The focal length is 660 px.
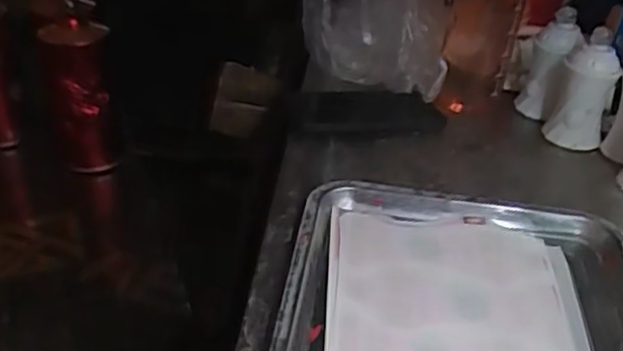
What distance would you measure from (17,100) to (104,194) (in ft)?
0.576

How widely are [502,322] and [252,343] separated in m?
0.174

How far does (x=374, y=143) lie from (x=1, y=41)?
544 mm

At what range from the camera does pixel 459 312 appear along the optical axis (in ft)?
1.520

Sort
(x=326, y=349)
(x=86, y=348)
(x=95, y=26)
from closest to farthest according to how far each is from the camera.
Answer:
(x=326, y=349) < (x=86, y=348) < (x=95, y=26)

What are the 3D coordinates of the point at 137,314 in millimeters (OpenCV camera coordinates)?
(-169, 135, 649)

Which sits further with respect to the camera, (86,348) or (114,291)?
(114,291)

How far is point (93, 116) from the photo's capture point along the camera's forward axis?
821mm

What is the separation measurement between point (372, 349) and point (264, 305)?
0.260 ft

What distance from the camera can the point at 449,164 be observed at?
0.646m

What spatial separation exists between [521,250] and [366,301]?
14.4 cm

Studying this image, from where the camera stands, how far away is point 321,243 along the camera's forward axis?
50.7cm

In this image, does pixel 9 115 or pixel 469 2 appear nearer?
pixel 469 2

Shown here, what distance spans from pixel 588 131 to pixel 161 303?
463 millimetres

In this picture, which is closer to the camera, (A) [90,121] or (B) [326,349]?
(B) [326,349]

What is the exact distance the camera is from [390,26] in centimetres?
72.3

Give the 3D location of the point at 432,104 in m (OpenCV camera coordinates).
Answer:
(0.136, -0.080, 0.742)

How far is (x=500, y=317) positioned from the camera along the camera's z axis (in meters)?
0.463

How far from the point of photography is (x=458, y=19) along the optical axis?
708mm

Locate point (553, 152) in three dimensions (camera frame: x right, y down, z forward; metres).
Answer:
(0.253, -0.024, 0.688)

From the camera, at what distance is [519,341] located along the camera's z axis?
44.7 centimetres

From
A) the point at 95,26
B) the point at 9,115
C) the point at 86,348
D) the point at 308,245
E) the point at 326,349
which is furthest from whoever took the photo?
the point at 9,115

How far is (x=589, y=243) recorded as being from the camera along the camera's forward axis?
0.529 meters
